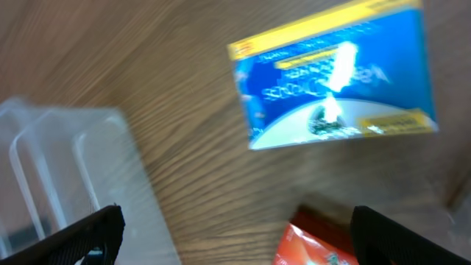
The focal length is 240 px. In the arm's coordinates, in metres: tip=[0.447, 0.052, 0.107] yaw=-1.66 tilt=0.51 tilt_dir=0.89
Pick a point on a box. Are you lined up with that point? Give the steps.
Box: at (333, 76)
Spot straight below the gripper: (292, 155)
Gap right in the image: about 0.029 m
Gap up in the image: about 0.060 m
Image right, in the arm's axes = (cos(yaw), sin(yaw)) = (cos(-1.66), sin(-1.66)) = (-0.089, -0.996)
Image up, in the arm's axes = (-sin(yaw), cos(yaw)) = (0.996, -0.089)
Move = gap right * image right + gap up * image up = 0.029 * (-0.089, -0.996) + 0.060 * (0.996, -0.089) = (0.057, -0.034) m
Target = tip + move = (0.447, 0.052) + (0.057, -0.034) = (0.504, 0.018) m
Distance to move = sqrt(0.057^2 + (-0.034)^2) = 0.066 m
Lined up (within 0.02 m)? 0.066 >= 0.02, so no
